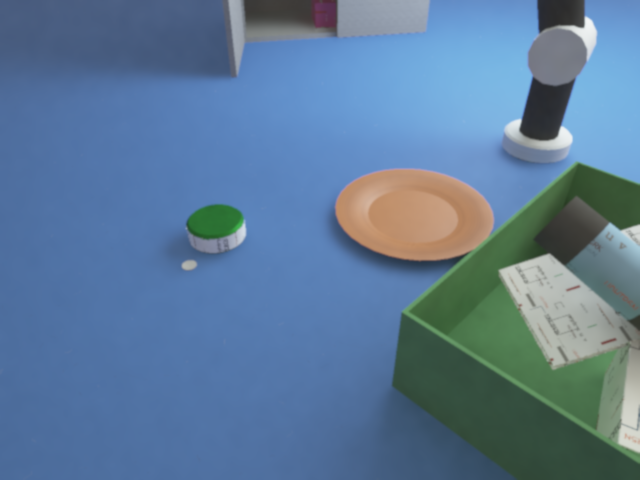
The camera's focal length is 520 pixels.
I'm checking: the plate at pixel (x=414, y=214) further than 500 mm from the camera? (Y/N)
Y
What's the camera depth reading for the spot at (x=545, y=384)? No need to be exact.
577 mm or so.
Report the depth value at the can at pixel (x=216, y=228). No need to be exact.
About 750 mm.
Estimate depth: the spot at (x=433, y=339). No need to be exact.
489 mm or so.
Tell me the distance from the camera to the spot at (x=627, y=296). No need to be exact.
483 mm.
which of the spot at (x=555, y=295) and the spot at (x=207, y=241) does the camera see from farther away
The spot at (x=207, y=241) is deeper.
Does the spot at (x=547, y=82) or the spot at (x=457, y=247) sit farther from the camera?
It would be the spot at (x=547, y=82).
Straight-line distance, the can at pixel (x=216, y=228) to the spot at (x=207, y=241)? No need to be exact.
Roughly 24 mm.
